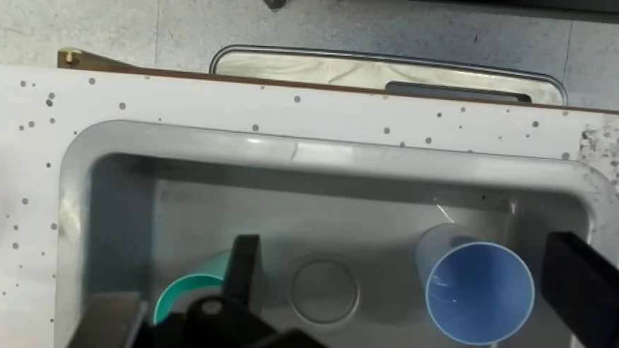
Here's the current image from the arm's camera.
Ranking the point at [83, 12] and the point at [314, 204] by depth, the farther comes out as the point at [83, 12].
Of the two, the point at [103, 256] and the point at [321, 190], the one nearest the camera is the point at [103, 256].
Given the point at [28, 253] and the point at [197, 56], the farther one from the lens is the point at [197, 56].
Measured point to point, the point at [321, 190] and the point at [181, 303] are 105 millimeters apart.
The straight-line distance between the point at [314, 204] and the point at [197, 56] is 542 millimeters.
